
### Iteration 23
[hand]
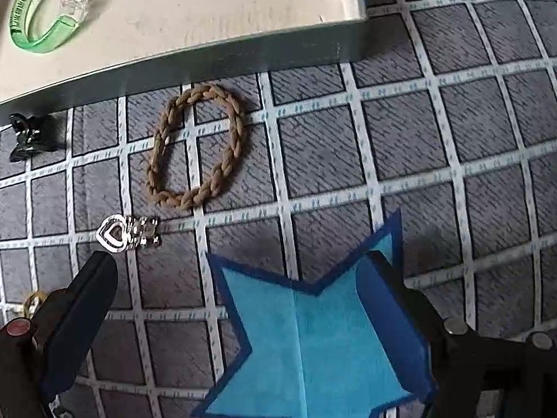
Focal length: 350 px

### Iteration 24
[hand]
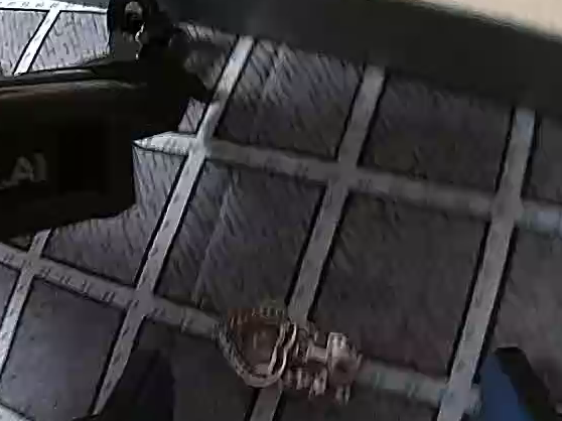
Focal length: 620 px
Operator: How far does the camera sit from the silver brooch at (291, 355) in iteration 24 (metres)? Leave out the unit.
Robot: 0.136
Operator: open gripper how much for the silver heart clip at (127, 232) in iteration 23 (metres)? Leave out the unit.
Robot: 0.018
